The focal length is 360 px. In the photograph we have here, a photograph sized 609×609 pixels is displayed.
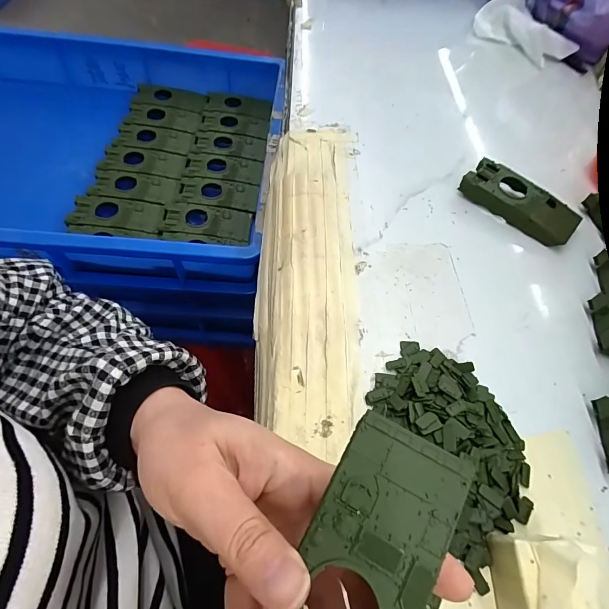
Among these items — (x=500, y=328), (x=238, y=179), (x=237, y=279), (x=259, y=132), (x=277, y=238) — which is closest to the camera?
(x=500, y=328)

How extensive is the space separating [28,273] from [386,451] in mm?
284

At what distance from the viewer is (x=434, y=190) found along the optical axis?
1.173 ft

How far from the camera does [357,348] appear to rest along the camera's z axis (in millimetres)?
265

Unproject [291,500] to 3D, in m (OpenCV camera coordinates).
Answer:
(-0.006, 0.082, 0.152)

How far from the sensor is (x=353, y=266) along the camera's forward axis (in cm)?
30.3

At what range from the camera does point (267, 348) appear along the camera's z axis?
265 millimetres

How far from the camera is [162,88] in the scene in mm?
550

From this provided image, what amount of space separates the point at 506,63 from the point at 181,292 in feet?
1.90

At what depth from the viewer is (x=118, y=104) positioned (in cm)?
53.3

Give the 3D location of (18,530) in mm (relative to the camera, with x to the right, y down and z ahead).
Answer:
(-121, 96, 154)

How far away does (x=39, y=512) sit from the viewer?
16.4 centimetres

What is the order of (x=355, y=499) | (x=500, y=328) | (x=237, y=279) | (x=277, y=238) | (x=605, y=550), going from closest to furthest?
1. (x=355, y=499)
2. (x=605, y=550)
3. (x=500, y=328)
4. (x=277, y=238)
5. (x=237, y=279)

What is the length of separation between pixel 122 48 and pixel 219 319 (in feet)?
1.34

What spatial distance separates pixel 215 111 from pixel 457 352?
0.48 metres

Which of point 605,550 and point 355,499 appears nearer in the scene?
point 355,499

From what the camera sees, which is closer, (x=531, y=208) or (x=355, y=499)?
(x=355, y=499)

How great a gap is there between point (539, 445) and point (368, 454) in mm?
161

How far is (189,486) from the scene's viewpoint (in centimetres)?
14.2

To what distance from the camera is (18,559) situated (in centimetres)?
15.1

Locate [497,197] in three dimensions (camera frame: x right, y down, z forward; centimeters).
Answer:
(17.7, -9.8, 33.4)

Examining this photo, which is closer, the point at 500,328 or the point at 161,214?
the point at 500,328

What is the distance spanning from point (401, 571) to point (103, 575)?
0.21 meters
